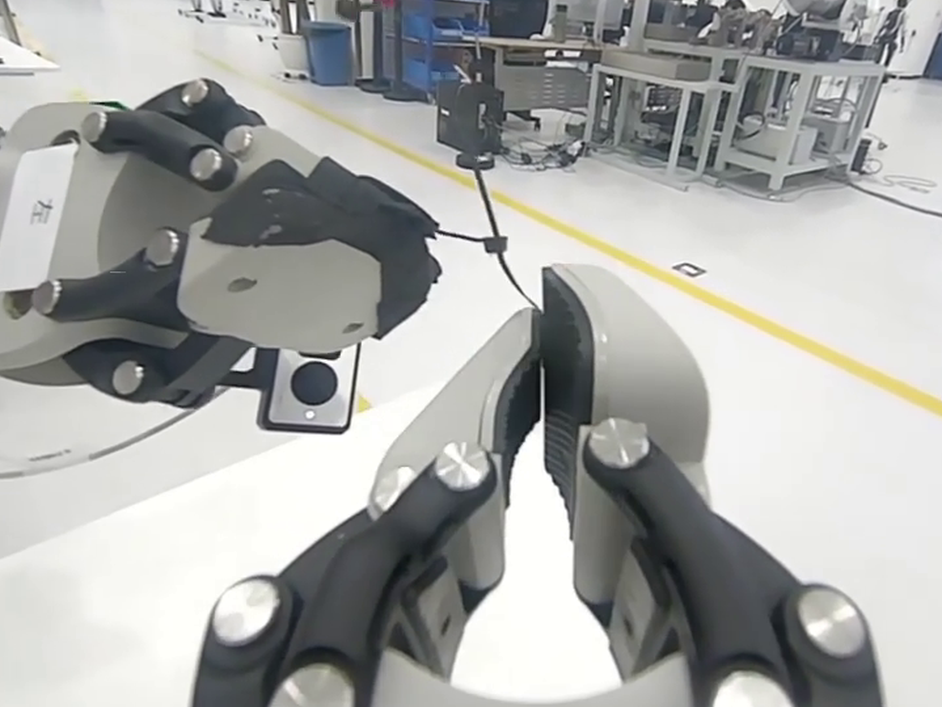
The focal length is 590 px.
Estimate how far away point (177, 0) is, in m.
6.128
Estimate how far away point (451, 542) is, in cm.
7.9
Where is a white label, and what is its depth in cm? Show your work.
Pixel: (36, 205)
Endpoints: (16, 290), (50, 147)
Span in the image = sqrt((50 - 16)**2 + (290 - 147)**2) = 147 px
True span ~ 3.7 cm
Depth = focal length * true span / span in the image = 590 * 3.7 / 147 = 14.9 cm
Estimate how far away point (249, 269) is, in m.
0.128
